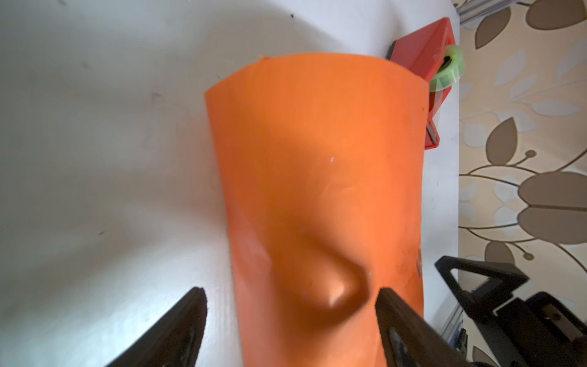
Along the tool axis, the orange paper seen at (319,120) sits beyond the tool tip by 2.5 centimeters.
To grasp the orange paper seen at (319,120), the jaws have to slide right.
